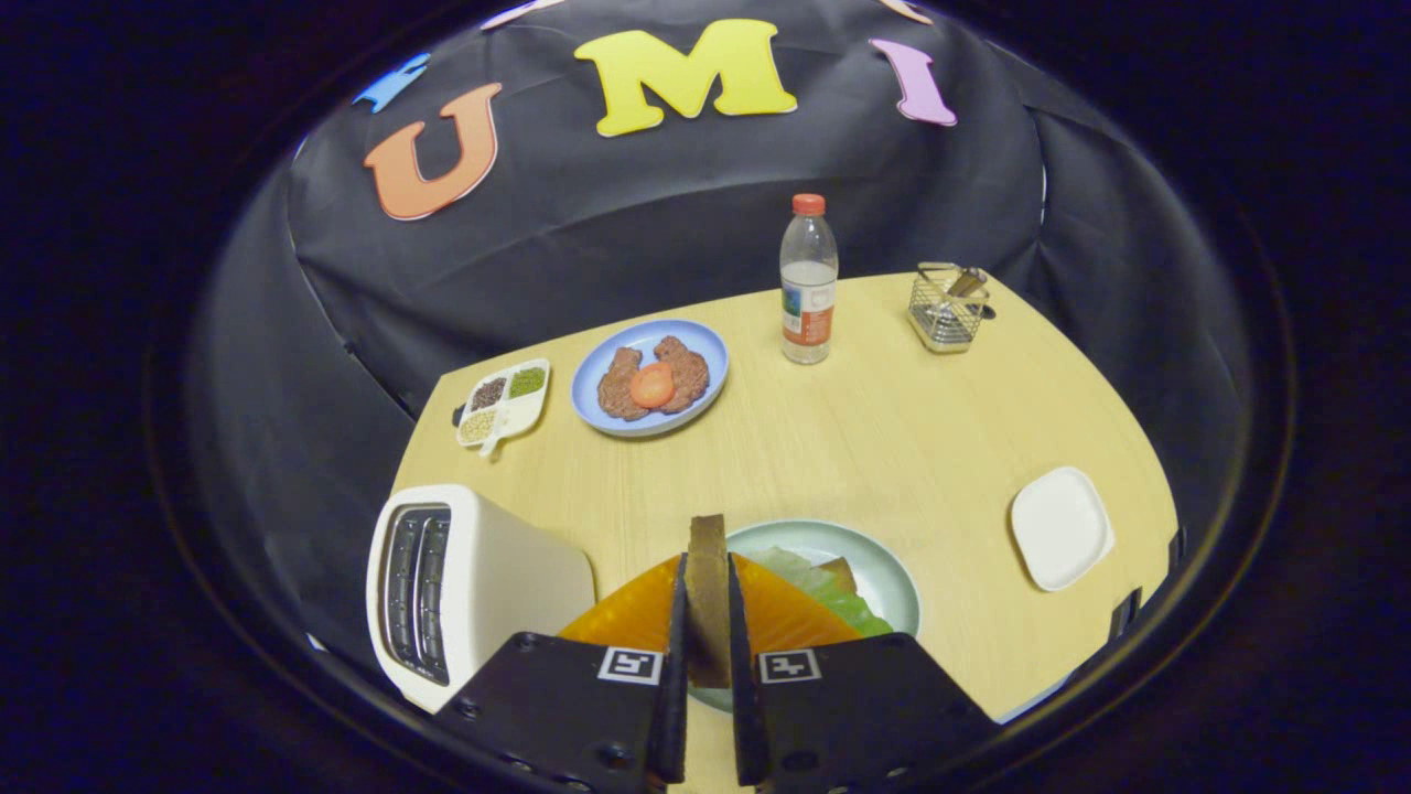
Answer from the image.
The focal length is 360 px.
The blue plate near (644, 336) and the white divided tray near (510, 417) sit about 23.3 cm from each other.
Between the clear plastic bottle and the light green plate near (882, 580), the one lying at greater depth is the clear plastic bottle.
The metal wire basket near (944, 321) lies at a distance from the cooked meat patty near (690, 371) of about 35.2 cm.
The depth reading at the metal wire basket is 39.6 cm.
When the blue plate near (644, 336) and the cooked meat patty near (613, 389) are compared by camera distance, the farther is the blue plate.
